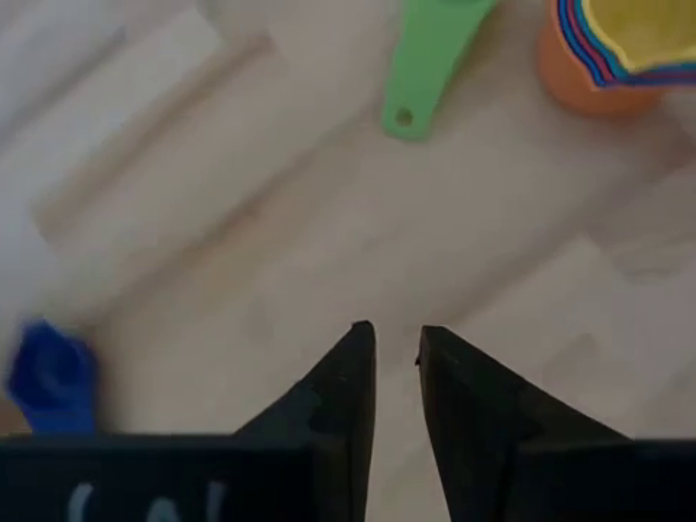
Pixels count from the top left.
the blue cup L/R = left
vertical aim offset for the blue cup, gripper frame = down 4 inches
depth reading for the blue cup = 12 inches
